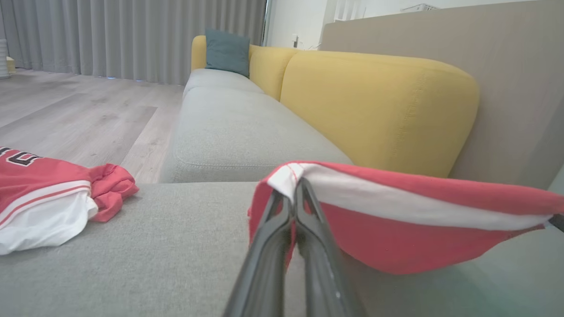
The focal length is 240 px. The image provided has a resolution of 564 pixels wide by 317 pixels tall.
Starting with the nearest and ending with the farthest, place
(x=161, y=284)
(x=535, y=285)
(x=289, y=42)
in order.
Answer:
1. (x=161, y=284)
2. (x=535, y=285)
3. (x=289, y=42)

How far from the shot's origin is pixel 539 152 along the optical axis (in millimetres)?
601

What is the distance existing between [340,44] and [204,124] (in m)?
1.194

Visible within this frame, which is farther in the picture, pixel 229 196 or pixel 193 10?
pixel 193 10

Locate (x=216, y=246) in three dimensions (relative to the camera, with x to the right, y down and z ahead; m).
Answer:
(-0.077, 0.104, 0.279)

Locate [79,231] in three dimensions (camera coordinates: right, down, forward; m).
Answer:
(-0.232, 0.084, 0.268)

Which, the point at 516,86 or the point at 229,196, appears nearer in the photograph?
the point at 229,196

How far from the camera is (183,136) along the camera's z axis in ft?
2.288

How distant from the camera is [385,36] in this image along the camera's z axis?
1.155 metres

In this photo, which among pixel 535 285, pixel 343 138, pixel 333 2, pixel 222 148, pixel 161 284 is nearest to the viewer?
pixel 161 284

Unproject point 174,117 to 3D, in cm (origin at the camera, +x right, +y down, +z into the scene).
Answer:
(-88.1, -34.1, 198.3)

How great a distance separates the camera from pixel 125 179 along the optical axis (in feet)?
1.172

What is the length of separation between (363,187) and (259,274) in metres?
0.068

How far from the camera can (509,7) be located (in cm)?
64.8

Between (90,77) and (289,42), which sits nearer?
(289,42)

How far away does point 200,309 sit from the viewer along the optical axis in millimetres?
209

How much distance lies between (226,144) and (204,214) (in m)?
0.338

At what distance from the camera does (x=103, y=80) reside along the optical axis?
287.5cm

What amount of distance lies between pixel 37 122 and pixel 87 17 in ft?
7.058

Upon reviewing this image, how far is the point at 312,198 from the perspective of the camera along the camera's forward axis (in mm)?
89

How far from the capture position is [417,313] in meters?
0.232

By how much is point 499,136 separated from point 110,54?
152.20 inches

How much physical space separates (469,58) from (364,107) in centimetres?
39.7
